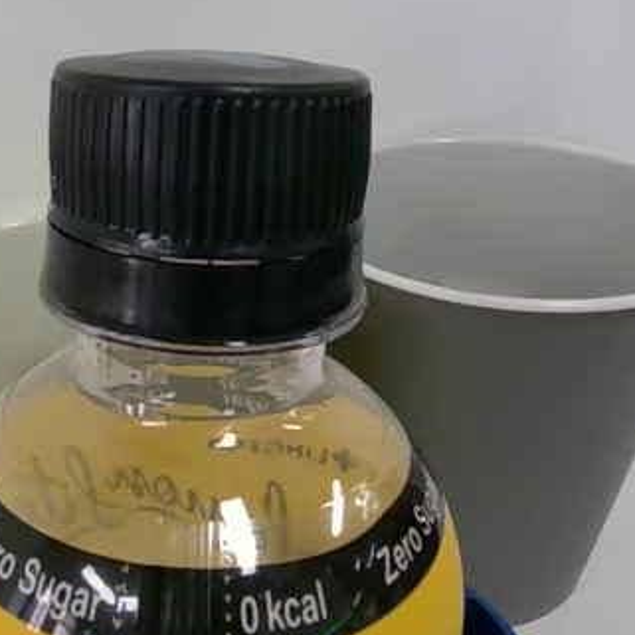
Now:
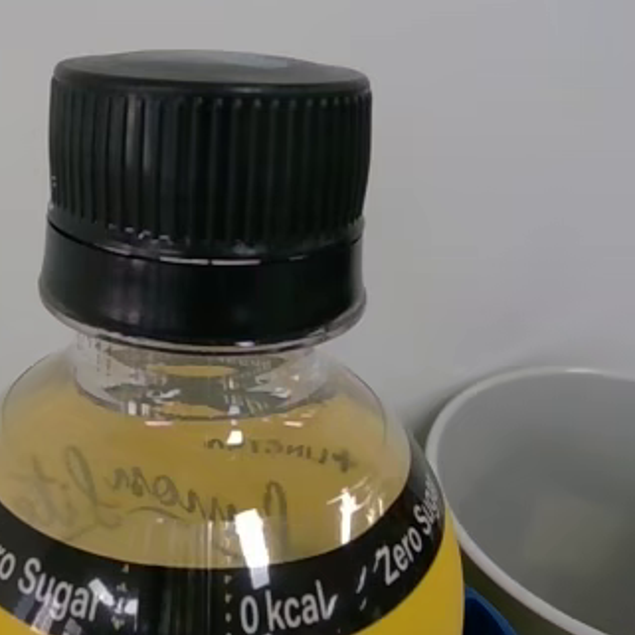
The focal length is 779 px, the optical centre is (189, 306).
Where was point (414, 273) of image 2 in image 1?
[280, 0]
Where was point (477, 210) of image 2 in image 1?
out of view
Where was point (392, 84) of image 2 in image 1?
out of view
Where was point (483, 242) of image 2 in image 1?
out of view
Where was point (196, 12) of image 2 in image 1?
out of view
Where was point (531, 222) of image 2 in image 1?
out of view
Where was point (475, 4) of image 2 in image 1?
out of view
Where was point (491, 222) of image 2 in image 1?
out of view
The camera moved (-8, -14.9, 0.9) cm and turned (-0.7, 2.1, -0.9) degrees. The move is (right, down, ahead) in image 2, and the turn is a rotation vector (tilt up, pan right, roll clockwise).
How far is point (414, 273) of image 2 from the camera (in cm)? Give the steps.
In image 1: (280, 0)
Lens distortion: small
Corrected for the turn = (280, 0) rotated by (0.7, -2.1, 0.9) degrees = (256, -9)
Shift in y = -9 - 273 = -282 px
Pixels from centre = -9 - 306 = -315 px
Depth = (focal length × move down - pixels from centre × move ahead) / shift = (779 × (-14.9) - (-315) × 0.9) / (-282) = (-11607.1 - (-283.5)) / (-282) = -11323.6 / (-282) = 40.2 cm
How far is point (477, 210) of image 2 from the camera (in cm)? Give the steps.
In image 1: out of view, so can't triangulate
Depth by eye ≈ 39.7 cm
